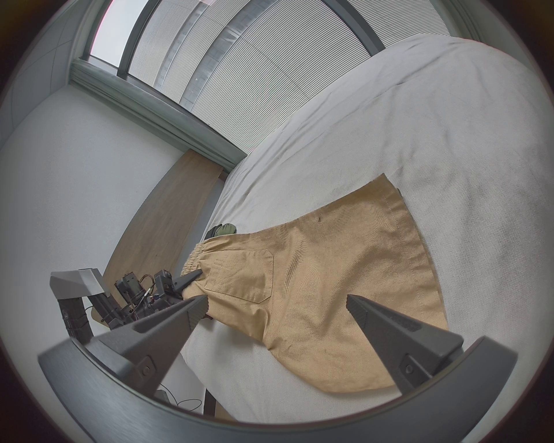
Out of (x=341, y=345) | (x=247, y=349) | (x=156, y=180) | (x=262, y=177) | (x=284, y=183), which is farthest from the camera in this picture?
(x=156, y=180)

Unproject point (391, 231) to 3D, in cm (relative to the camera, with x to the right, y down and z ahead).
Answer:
(14.5, 1.2, 15.9)

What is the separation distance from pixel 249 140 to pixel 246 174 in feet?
1.963

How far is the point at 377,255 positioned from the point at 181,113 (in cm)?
153.0

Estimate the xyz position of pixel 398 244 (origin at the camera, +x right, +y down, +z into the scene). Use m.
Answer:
(0.150, 0.028, 0.150)

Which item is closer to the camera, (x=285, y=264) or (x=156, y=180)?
(x=285, y=264)

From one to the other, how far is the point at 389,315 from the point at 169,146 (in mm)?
1713

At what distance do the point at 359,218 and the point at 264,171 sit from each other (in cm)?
52.4

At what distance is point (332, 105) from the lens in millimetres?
498

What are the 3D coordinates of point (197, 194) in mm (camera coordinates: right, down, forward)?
(-638, -223, 1119)

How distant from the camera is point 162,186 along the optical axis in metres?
0.935

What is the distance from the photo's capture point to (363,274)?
0.162m

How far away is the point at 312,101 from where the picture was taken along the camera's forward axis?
749mm

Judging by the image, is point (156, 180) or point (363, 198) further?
point (156, 180)

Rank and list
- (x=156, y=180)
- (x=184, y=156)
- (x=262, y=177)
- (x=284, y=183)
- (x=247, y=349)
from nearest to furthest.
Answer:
(x=247, y=349)
(x=284, y=183)
(x=262, y=177)
(x=156, y=180)
(x=184, y=156)

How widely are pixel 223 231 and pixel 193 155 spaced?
1.076 metres

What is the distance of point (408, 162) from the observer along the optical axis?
0.598 ft

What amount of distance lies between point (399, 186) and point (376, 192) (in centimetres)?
4.4

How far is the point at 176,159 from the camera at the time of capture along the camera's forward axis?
1.163 meters

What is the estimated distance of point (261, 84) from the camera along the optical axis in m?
0.871

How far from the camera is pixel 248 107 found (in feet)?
3.329

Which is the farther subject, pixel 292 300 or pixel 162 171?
pixel 162 171

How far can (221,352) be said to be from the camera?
0.955 ft
